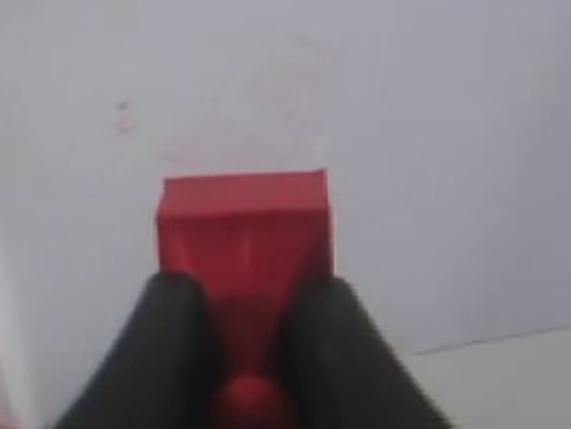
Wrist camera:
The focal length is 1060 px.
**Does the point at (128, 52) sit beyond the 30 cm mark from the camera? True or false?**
false

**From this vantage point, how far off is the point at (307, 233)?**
The point at (307, 233) lies at roughly 11.5 cm from the camera.

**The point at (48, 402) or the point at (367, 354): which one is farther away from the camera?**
For the point at (48, 402) versus the point at (367, 354), the deeper object is the point at (48, 402).

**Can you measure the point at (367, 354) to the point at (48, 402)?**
A string stretched from the point at (367, 354) to the point at (48, 402) would measure 13.9 cm.

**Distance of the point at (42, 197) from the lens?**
The photo places the point at (42, 197) at a depth of 22.4 cm.

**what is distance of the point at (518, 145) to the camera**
The point at (518, 145) sits 22.1 cm from the camera.

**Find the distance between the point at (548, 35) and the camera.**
The distance between the lens and the point at (548, 35) is 22.0 cm.

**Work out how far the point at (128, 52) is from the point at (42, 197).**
Straight-line distance, the point at (128, 52) to the point at (42, 197): 3.6 cm.

